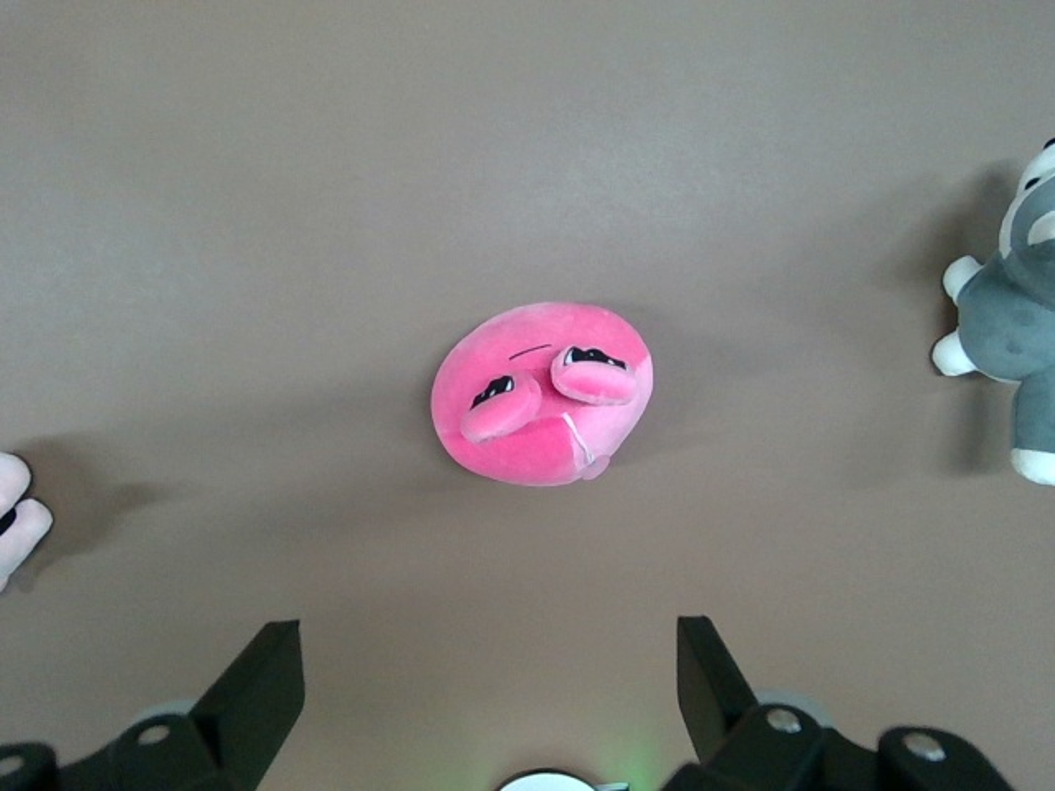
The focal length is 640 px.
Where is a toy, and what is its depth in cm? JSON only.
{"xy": [544, 388], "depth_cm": 46.3}
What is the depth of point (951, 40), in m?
0.558
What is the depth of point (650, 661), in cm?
67.2
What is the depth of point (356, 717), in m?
0.683
